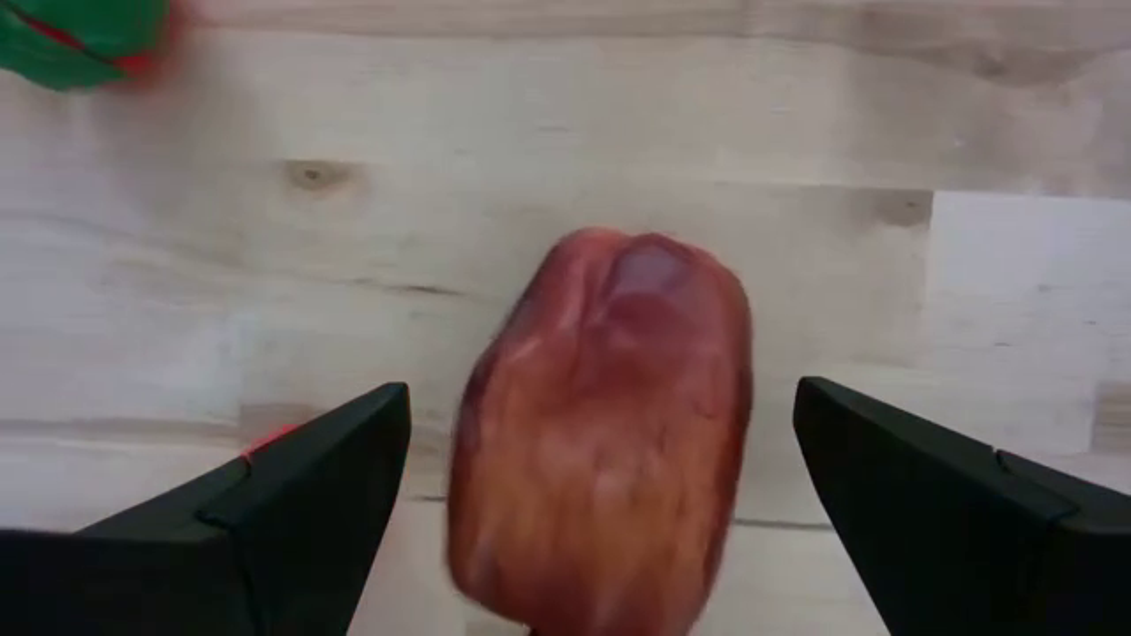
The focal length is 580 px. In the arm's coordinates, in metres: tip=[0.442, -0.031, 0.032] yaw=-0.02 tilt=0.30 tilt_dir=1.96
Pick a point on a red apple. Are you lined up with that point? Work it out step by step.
Red apple: pixel (603, 433)
Where the gripper would land: (618, 413)
Offset right in the image ≈ -0.002 m
Offset up in the image ≈ 0.001 m
Image right, in the arm's axes = (cos(yaw), sin(yaw)) = (cos(-0.02), sin(-0.02)) = (1.000, -0.020)
Image up, in the arm's axes = (-sin(yaw), cos(yaw)) = (0.020, 1.000)
Move = offset right · image right + offset up · image up = -0.002 · (1.000, -0.020) + 0.001 · (0.020, 1.000) = (-0.002, 0.001) m
Goal = tip + move = (0.442, -0.031) + (-0.002, 0.001) = (0.440, -0.030) m
Length of the move = √((-0.002)² + 0.001²) = 0.002 m
Lined up (within 0.02 m)? 0.002 < 0.02, so yes
